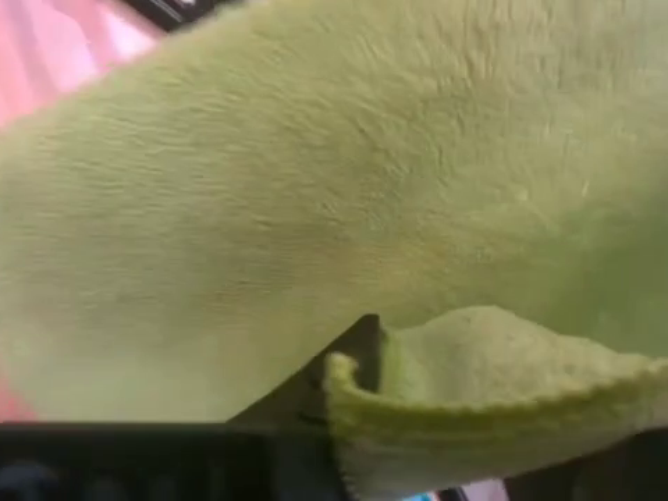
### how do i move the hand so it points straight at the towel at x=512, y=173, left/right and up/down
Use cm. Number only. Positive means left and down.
(-2.6, -3.2)

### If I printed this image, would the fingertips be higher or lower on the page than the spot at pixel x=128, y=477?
higher

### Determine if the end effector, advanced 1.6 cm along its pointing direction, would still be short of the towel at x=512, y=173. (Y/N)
Y

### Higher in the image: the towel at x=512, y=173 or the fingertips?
the towel at x=512, y=173

